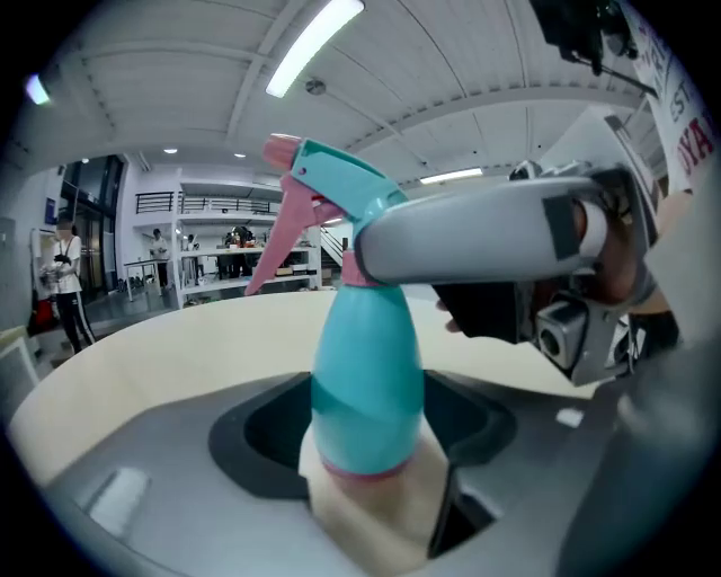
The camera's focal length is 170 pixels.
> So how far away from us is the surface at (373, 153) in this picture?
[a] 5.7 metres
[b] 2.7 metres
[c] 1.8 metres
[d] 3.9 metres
b
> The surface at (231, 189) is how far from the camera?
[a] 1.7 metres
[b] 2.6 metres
a
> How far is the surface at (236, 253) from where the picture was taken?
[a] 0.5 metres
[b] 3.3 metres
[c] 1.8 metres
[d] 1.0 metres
c
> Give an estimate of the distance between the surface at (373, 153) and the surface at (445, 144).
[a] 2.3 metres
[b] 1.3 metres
b
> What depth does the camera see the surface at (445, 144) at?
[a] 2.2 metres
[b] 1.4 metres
a
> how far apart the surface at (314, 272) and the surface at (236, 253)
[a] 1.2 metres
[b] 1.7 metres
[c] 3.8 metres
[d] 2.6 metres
a
